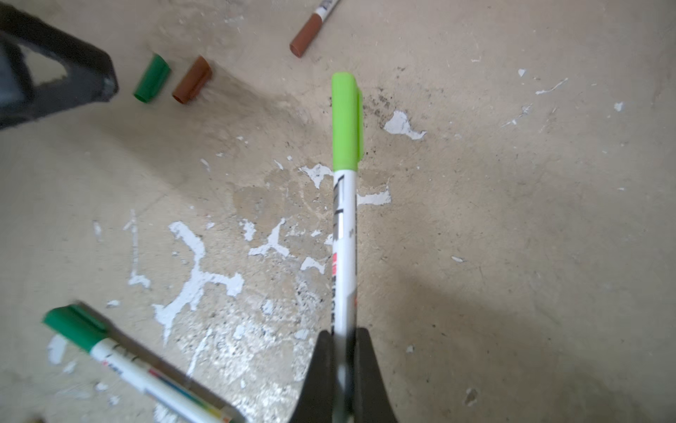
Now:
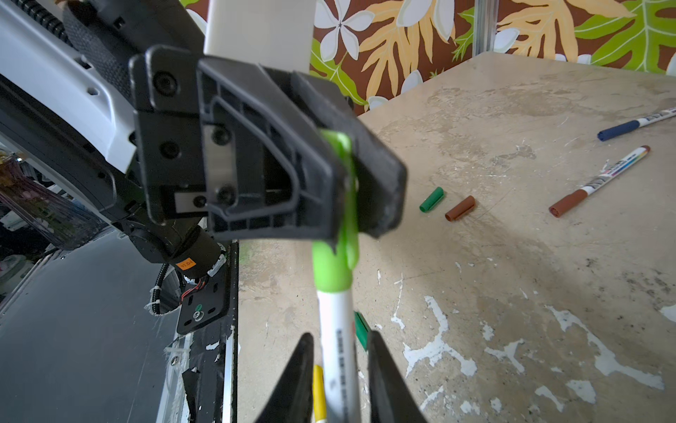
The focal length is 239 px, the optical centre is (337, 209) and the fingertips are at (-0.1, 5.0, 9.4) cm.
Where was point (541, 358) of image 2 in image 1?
[302, 229]
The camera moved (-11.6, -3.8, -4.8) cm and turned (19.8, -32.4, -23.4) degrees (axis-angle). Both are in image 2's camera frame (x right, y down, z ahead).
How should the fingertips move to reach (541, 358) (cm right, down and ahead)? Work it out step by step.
In image 1: (302, 229)
Lens distortion: small
Without the rotation = (302, 229) rotated by (-19.8, 32.4, 23.4) degrees = (418, 335)
Disparity in x = 418 - 541 = -123 px
Pixels from centre = 418 - 337 = 81 px
Depth = (focal length * move right - pixels from centre * move ahead) / disparity = (239 * (-11.6) - 81 * (-4.8)) / (-123) = (-2772.4 - (-388.8)) / (-123) = -2383.6 / (-123) = 19.4 cm
Right of the camera ~ 16.7 cm
Down from the camera ~ 11.4 cm
From the fingertips = (right, down, depth) - fingertips = (16.7, 11.4, 19.4) - (-0.1, 5.0, 9.4) = (16.8, 6.4, 10.0) cm
If I closed now, would that point be between the fingertips? no
